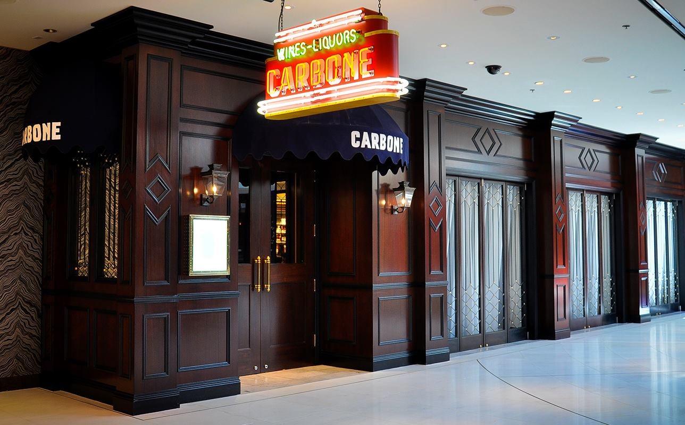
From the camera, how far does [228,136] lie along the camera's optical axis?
698 cm

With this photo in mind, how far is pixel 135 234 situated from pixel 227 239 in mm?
1001

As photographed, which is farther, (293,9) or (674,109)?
(674,109)

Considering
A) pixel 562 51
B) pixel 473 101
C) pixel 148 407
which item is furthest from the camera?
pixel 473 101

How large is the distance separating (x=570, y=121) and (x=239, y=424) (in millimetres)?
8043

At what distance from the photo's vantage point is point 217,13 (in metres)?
6.20

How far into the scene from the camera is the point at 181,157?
6.59 metres

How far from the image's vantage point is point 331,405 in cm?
634

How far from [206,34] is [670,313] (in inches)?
496

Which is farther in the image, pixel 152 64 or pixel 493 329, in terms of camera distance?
pixel 493 329

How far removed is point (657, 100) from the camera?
400 inches

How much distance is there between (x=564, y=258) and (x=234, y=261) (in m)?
6.50

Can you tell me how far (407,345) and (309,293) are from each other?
55.7 inches

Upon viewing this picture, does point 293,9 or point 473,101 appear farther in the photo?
point 473,101

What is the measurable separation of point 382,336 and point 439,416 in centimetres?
241

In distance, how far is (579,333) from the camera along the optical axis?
11.7 metres

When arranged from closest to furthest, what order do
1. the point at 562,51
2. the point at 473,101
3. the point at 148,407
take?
1. the point at 148,407
2. the point at 562,51
3. the point at 473,101

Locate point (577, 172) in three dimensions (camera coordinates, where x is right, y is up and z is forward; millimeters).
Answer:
(4170, 711, 12016)

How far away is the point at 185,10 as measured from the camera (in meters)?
6.12

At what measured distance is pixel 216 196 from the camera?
6.67 meters

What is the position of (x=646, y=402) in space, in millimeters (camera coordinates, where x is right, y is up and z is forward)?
(2861, -1791, 6371)

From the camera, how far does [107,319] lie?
6.51 meters

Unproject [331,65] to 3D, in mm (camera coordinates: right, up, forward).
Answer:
(-79, 1069, 4910)
